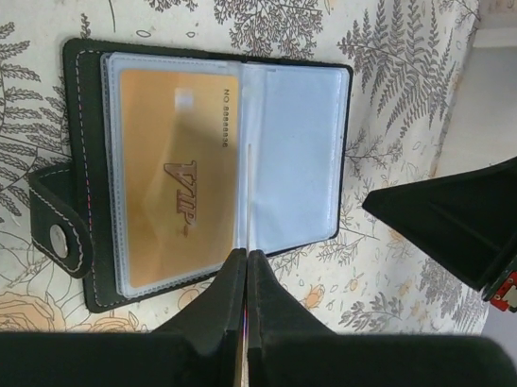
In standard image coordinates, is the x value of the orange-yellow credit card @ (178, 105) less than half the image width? Yes
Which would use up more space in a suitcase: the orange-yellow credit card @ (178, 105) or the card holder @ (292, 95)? The card holder
